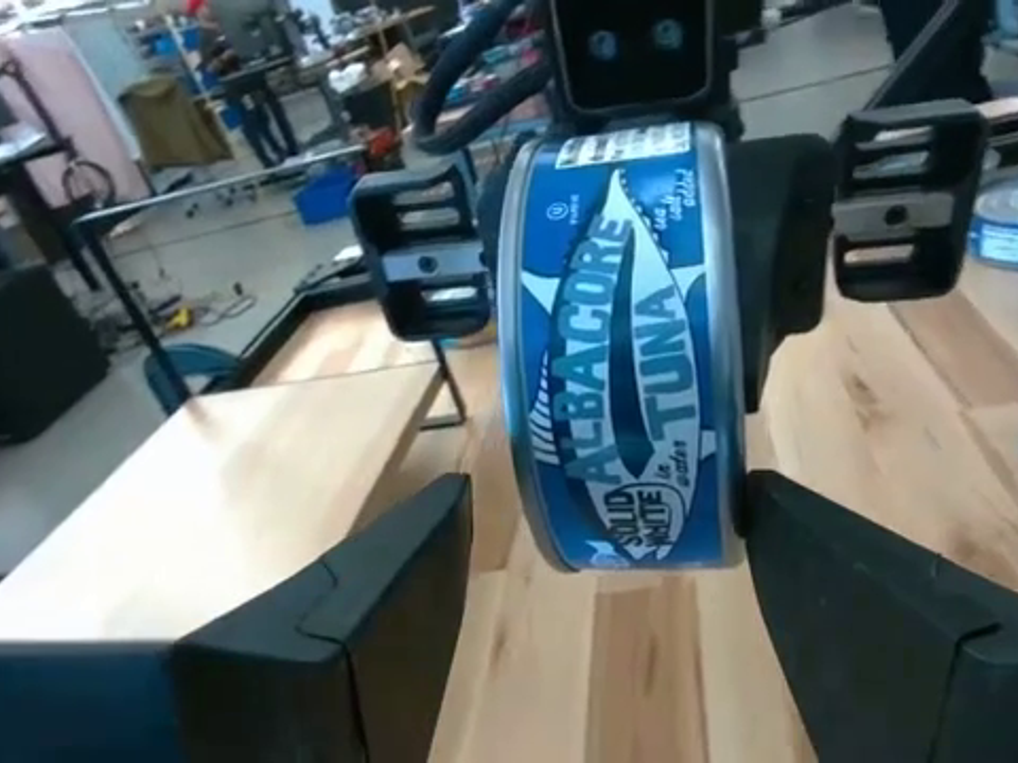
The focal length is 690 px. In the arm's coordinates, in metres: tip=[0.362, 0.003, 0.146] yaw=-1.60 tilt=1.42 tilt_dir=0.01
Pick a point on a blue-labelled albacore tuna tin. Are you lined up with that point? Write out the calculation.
Blue-labelled albacore tuna tin: pixel (620, 318)
Where the gripper would land if lowered vertically: (615, 507)
Gap right in the image: about 0.007 m
Gap up in the image: about 0.003 m
Image right, in the arm's axes = (cos(yaw), sin(yaw)) = (cos(-1.60), sin(-1.60)) = (-0.029, -1.000)
Image up, in the arm's axes = (-sin(yaw), cos(yaw)) = (1.000, -0.029)
Move = gap right * image right + gap up * image up = 0.007 * (-0.029, -1.000) + 0.003 * (1.000, -0.029) = (0.003, -0.007) m
Goal = tip + move = (0.362, 0.003) + (0.003, -0.007) = (0.365, -0.004) m
Distance to move = sqrt(0.003^2 + (-0.007)^2) = 0.008 m
Lined up (within 0.02 m)? 0.008 < 0.02, so yes
